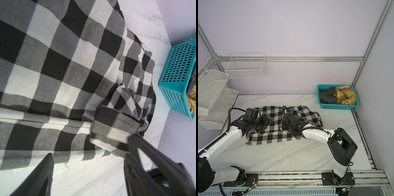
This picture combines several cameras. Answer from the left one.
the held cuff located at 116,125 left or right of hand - right
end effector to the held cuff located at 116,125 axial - 7 cm
